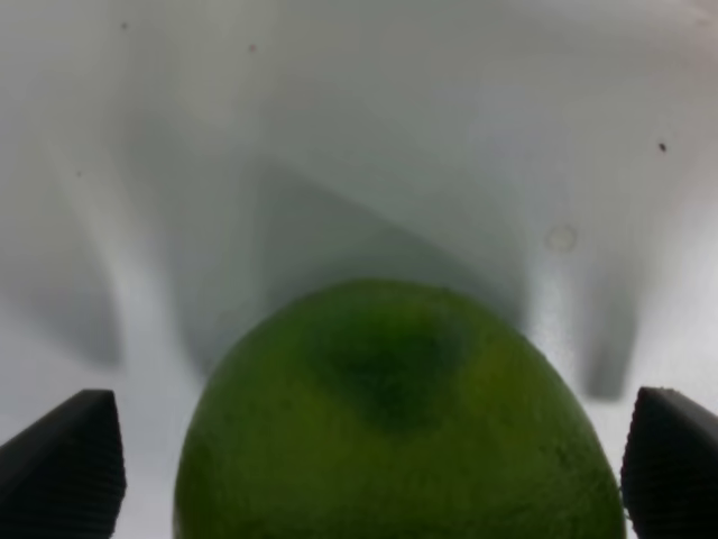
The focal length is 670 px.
**Question:** Can you tell how far point <107, 451> is from the camera?
**Answer:** 4.4 in from the camera.

**Question:** Can you tell how far point <633, 327> is from the camera?
**Answer:** I'd say 4.4 in.

**Question:** how far is point <139, 335> from point <627, 151> in real life
**Answer:** The distance is about 3.6 in.

**Question:** Please compute the straight-line distance between point <633, 327> and point <22, 293>.
**Answer:** Looks like 4.3 in.

**Question:** Which is farther from the spot the photo was taken from, point <139, 335> or point <569, 142>?
**Answer:** Point <139, 335>, it's more distant.

